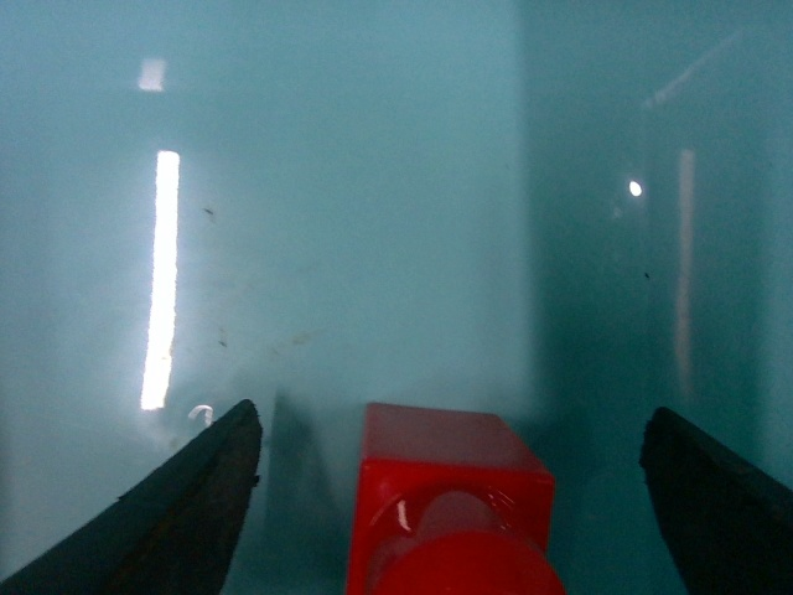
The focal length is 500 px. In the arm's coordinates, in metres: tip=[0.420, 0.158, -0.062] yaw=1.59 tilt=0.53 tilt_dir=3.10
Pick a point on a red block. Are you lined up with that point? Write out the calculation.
Red block: pixel (447, 495)
Going straight down, the gripper lands at: (446, 423)
Error right in the picture ~ -0.003 m
Error up in the picture ~ -0.005 m
Picture right, in the arm's axes = (cos(yaw), sin(yaw)) = (cos(1.59), sin(1.59)) = (-0.019, 1.000)
Picture up, in the arm's axes = (-sin(yaw), cos(yaw)) = (-1.000, -0.019)
Move = error right * picture right + error up * picture up = -0.003 * (-0.019, 1.000) + (-0.005) * (-1.000, -0.019) = (0.005, -0.003) m
Goal = tip + move = (0.420, 0.158) + (0.005, -0.003) = (0.425, 0.155) m
Length of the move = sqrt(0.005**2 + (-0.003)**2) = 0.006 m
Lined up (within 0.02 m)? 0.006 < 0.02, so yes
